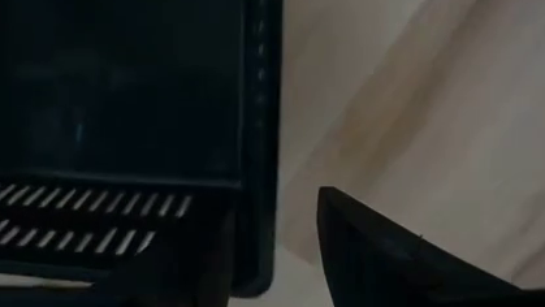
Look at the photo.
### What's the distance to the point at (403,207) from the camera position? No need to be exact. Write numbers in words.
eighteen centimetres

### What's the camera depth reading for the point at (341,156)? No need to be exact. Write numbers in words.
seventeen centimetres

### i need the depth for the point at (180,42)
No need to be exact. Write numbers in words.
sixteen centimetres

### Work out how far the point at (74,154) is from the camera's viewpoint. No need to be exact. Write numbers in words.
eighteen centimetres

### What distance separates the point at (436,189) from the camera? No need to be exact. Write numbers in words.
eighteen centimetres

